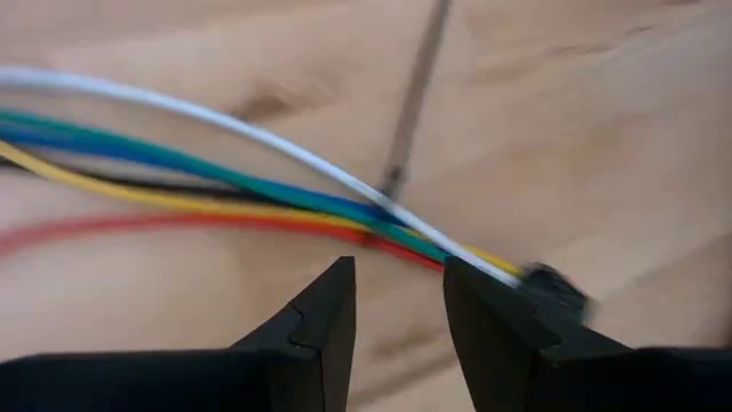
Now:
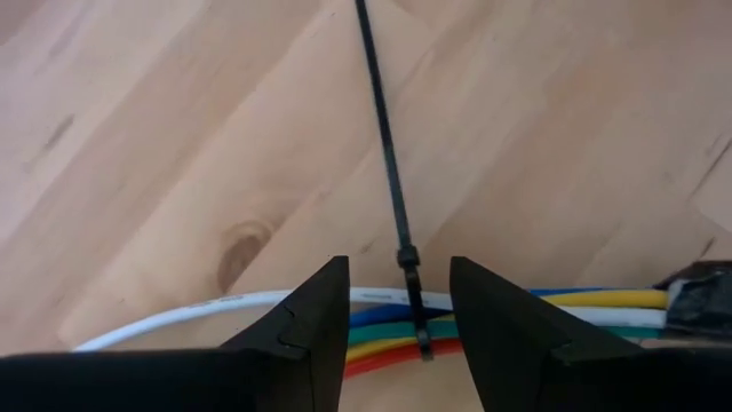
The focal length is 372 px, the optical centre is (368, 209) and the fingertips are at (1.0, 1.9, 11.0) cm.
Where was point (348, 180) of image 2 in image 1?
[374, 109]
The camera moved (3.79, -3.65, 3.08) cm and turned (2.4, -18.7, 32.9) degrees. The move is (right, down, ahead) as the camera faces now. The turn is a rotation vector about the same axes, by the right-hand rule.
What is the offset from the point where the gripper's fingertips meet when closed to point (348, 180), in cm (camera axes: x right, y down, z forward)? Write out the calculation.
Match in image 1: (374, 109)
Lens distortion: small
With the camera's turn undone = (374, 109) rotated by (-2.4, 18.7, -32.9) degrees = (439, 100)
Shift in x = 439 - 348 = 91 px
Pixels from centre = 439 - 368 = 71 px
Depth = (focal length · move right - pixels from centre · move ahead) / shift = (372 · 3.79 - 71 · 3.08) / 91 = (1409.88 - 218.68) / 91 = 1191.2 / 91 = 13.1 cm
Right of the camera = (x - centre x) · depth / focal length = (348 - 368) · 13.1 / 372 = -0.7 cm
Down from the camera = (y - centre y) · depth / focal length = (180 - 209) · 13.1 / 372 = -1.0 cm
Offset = (right, down, depth) - fingertips = (-0.7, -1.0, 13.1) - (1.0, 1.9, 11.0) = (-1.7, -2.9, 2.1) cm
Between the fingers? no
